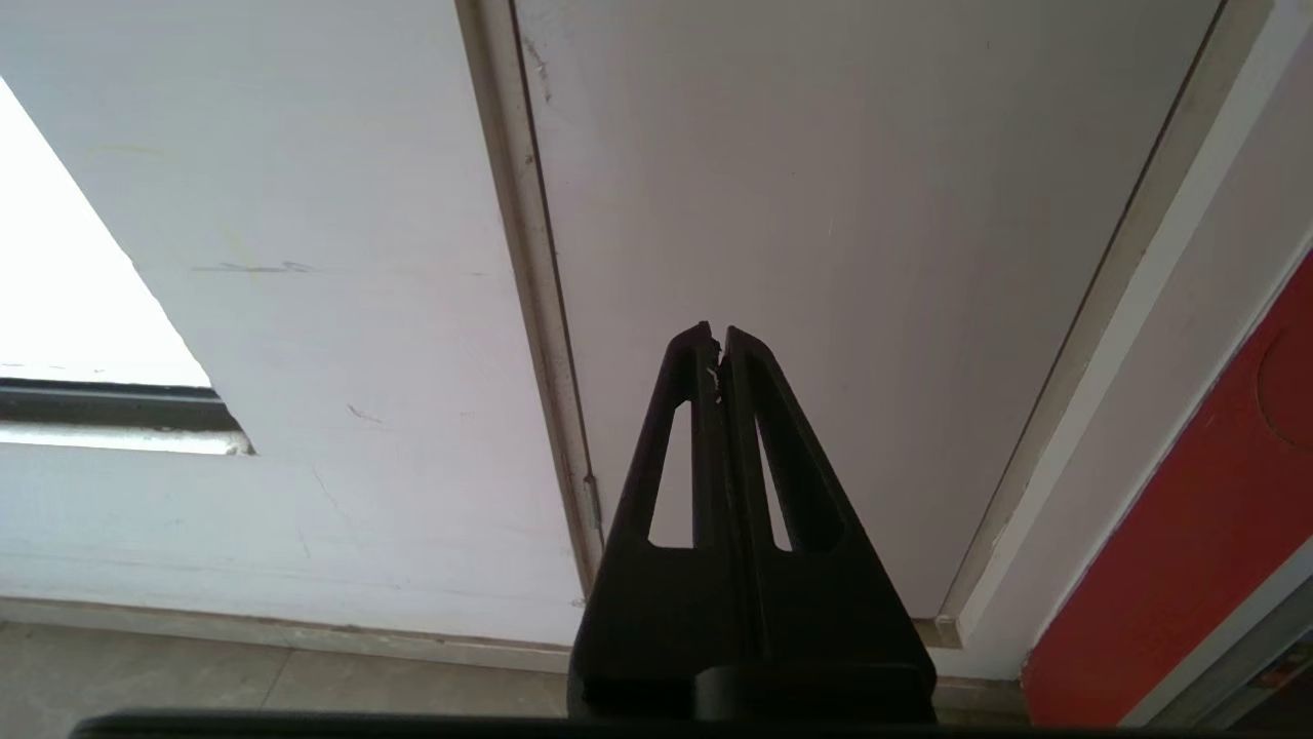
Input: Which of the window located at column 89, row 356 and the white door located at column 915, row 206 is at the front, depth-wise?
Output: The white door
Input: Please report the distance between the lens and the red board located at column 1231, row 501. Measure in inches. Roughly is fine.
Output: 23 inches
